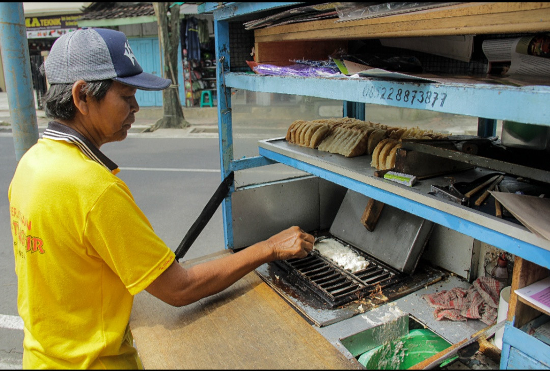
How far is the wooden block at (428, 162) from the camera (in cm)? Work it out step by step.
Edges: (397, 150), (472, 168)
Physical span ~ 34.8 cm
Apparent span = sqrt((472 - 397)**2 + (168 - 150)**2) = 77 px
Focal length ~ 410 px
Distance = focal length * physical span / apparent span = 410 * 34.8 / 77 = 185.3 cm
